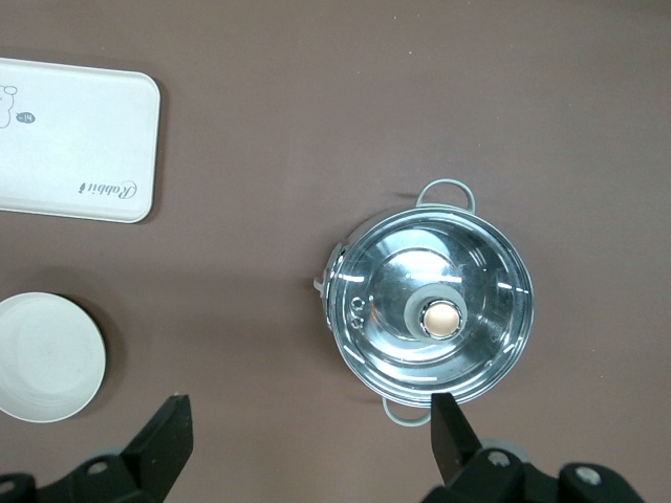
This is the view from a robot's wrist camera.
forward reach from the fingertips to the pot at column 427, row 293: 27.7 centimetres
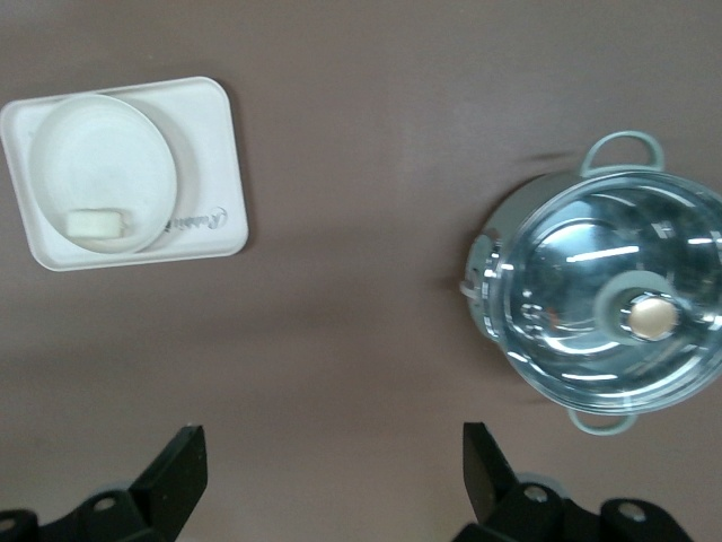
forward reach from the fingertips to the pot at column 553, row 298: 32.8 centimetres
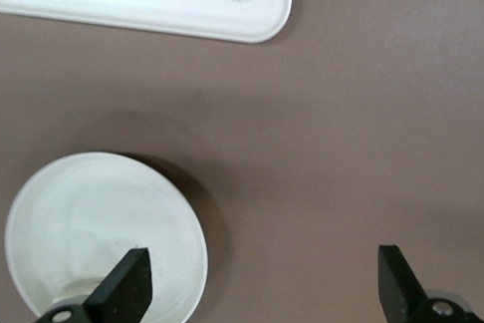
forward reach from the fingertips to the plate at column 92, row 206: 21.0 centimetres
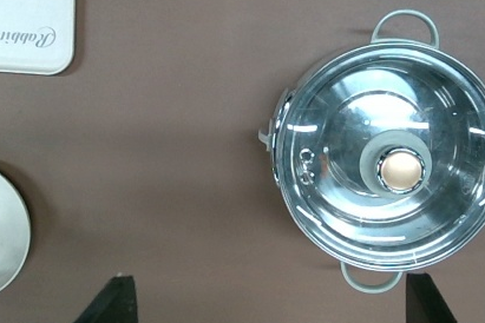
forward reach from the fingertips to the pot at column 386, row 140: 27.3 centimetres
